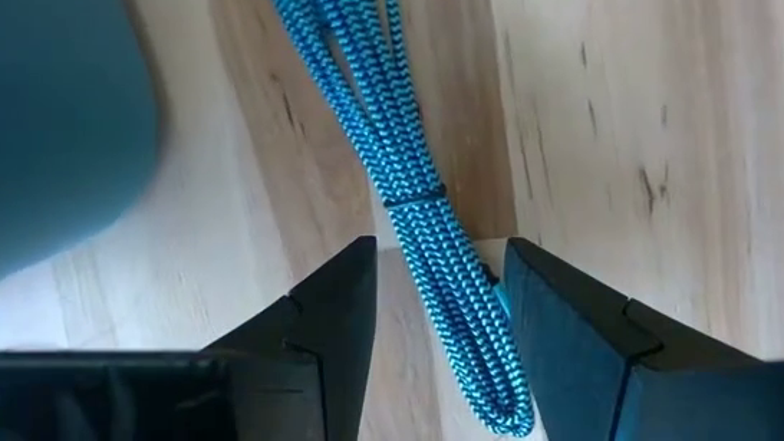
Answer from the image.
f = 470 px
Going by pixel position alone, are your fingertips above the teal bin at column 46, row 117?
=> no
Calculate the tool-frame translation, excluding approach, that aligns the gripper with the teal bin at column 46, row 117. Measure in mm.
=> left: 93, up: 34
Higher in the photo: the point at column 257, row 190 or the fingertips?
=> the point at column 257, row 190
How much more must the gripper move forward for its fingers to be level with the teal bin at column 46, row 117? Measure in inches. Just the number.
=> 0.4
